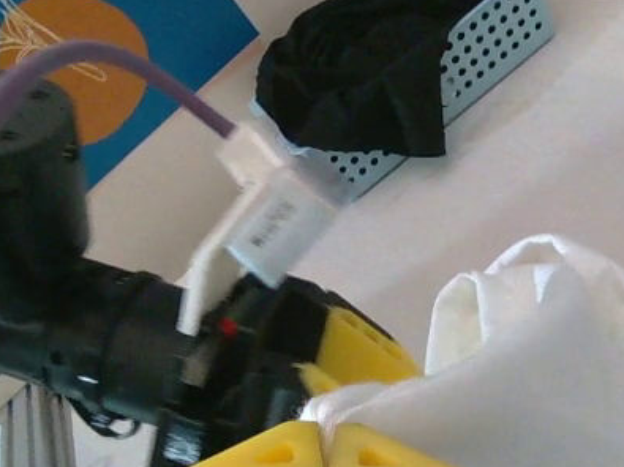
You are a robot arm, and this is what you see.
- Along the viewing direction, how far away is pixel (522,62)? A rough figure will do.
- 61 centimetres
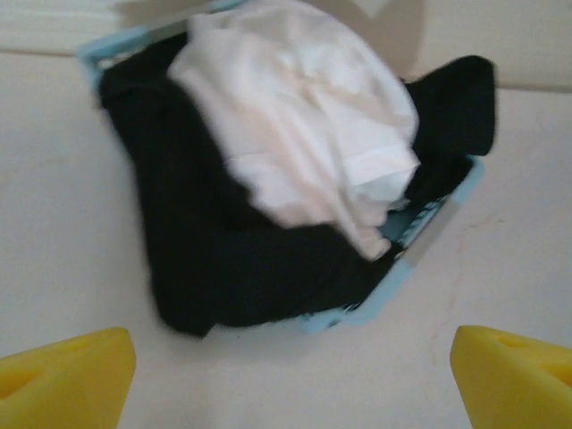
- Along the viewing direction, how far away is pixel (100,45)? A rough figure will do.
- 27 centimetres
